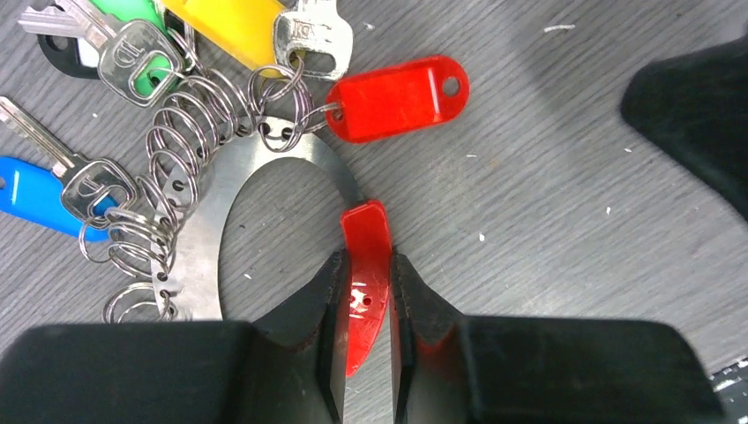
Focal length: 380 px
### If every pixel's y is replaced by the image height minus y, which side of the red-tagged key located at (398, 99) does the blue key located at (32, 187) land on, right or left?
left

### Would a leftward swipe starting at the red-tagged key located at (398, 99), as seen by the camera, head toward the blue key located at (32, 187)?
yes

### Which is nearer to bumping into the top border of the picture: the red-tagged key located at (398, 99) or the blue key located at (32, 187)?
the red-tagged key

